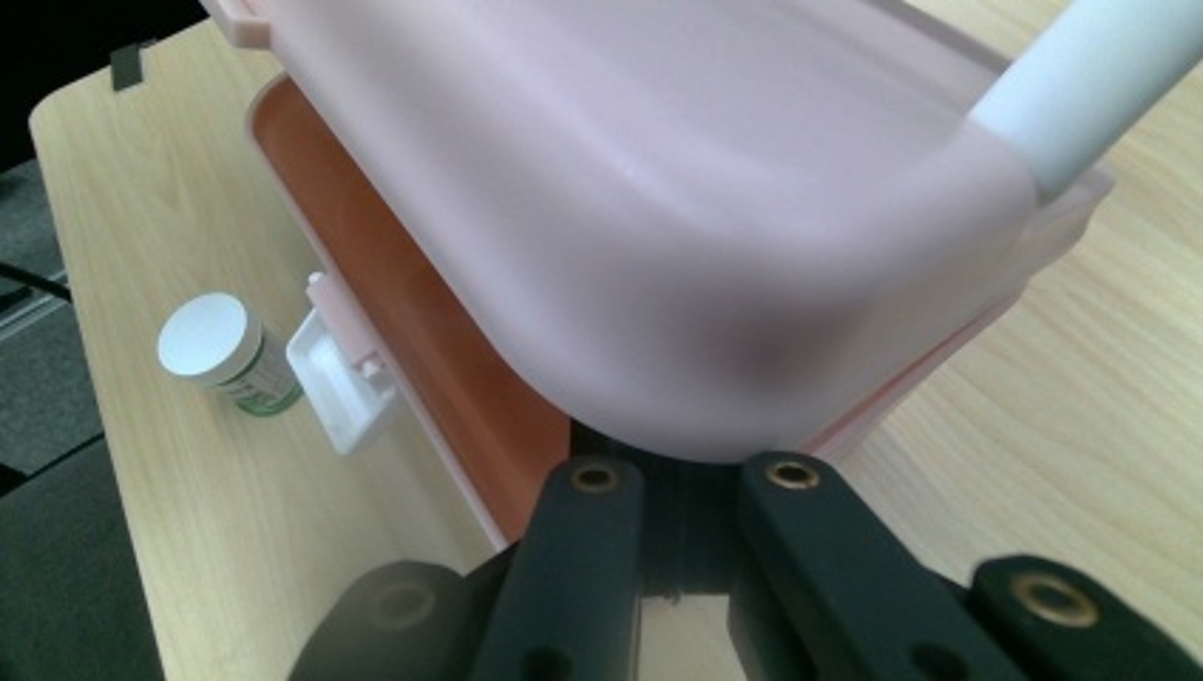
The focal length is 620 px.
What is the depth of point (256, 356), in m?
0.28
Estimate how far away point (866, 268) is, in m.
0.07
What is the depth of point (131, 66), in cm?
44.9
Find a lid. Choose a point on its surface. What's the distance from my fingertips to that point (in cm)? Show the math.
Where the fingertips would meet: pixel (649, 376), depth ≈ 11.2 cm
Lid: pixel (211, 336), depth ≈ 26.7 cm
Forward = object depth - fingertip depth = 26.7 - 11.2 = 15.5 cm
Right of the fingertips ≈ -17.8 cm
Down from the fingertips ≈ -0.8 cm
Distance = sqrt(forward^2 + right^2 + down^2) = sqrt(15.5^2 + (-17.8)^2 + (-0.8)^2) = 23.6 cm
